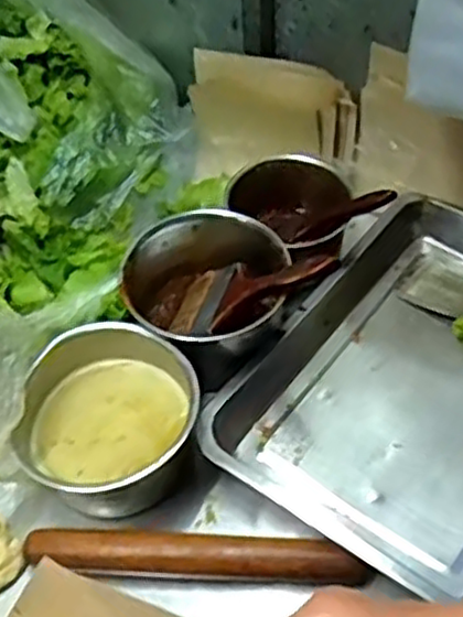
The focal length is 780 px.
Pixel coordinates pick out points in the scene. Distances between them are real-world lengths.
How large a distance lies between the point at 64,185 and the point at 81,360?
8.51 inches

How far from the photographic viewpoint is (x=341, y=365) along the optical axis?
0.759 meters

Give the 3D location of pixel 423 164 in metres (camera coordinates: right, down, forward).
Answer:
(0.217, -0.160, 0.858)

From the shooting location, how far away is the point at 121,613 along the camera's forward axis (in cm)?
35.1

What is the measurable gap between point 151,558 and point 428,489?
0.245 meters

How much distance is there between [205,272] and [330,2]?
315mm

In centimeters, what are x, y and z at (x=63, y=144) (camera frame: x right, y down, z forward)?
(-17.1, -16.9, 83.9)

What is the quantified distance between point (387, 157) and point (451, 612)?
0.595 metres

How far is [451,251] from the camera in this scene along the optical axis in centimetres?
84.0

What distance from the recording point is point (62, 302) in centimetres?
76.1

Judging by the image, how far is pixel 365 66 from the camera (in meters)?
0.838

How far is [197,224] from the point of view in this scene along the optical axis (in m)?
0.762

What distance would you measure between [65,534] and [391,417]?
0.307 meters

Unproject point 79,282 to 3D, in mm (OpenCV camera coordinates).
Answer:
(-149, -25, 801)

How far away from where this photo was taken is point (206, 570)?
617 millimetres

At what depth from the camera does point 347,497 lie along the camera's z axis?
0.674 metres

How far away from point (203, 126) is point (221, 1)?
0.138 m

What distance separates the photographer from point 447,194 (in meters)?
0.865
